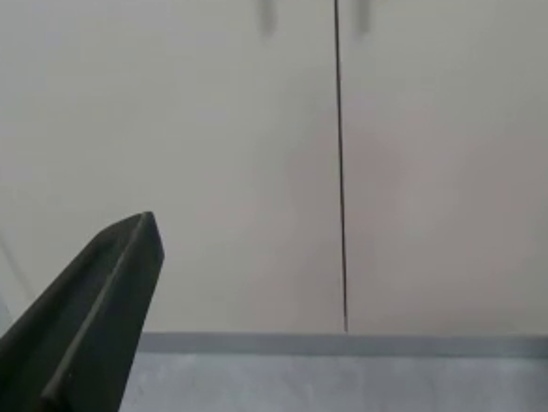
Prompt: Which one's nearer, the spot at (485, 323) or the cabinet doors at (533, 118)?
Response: the cabinet doors at (533, 118)

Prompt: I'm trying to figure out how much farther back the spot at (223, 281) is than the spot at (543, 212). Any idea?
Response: 14.2 cm

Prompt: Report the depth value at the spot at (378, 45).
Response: 55.3 cm

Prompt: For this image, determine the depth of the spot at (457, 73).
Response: 55.8 cm

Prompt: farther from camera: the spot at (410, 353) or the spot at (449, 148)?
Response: the spot at (410, 353)

